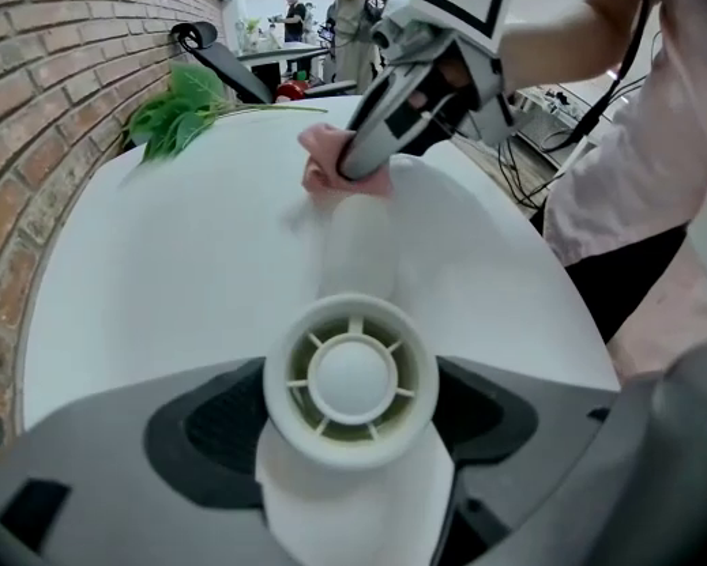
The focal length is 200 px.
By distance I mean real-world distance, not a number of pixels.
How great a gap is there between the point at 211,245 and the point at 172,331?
7.0 centimetres

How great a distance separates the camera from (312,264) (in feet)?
0.455

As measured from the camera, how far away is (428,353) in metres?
0.071

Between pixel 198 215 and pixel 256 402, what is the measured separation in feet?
0.550

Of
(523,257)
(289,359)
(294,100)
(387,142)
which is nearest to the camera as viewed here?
(289,359)

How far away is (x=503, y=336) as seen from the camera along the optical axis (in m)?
0.127

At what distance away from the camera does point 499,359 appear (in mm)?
120

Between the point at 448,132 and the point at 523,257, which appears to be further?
the point at 523,257

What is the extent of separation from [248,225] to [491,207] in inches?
9.29

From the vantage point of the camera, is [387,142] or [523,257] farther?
[523,257]

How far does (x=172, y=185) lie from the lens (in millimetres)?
163

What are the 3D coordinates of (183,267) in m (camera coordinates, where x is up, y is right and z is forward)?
(0.009, -0.129, 0.128)

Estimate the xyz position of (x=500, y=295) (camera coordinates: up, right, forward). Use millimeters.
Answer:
(-12, 114, 141)

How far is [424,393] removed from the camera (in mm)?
66

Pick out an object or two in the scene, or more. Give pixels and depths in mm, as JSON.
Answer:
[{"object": "small white plastic handheld fan", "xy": [350, 383], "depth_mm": 65}]

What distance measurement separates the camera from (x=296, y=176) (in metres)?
0.177

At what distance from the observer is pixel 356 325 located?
0.245ft

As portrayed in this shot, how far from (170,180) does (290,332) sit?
24.7 centimetres
